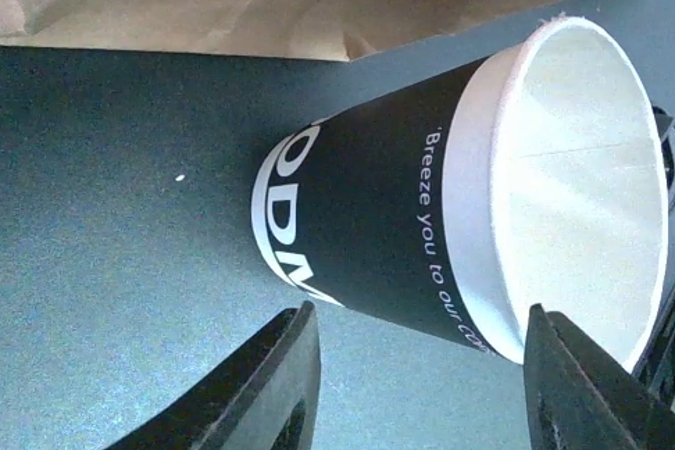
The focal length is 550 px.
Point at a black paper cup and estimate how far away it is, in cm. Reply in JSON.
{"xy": [490, 189], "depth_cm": 10.4}
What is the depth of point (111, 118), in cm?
15.3
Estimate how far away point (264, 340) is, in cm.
7.7
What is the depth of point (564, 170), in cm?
15.8
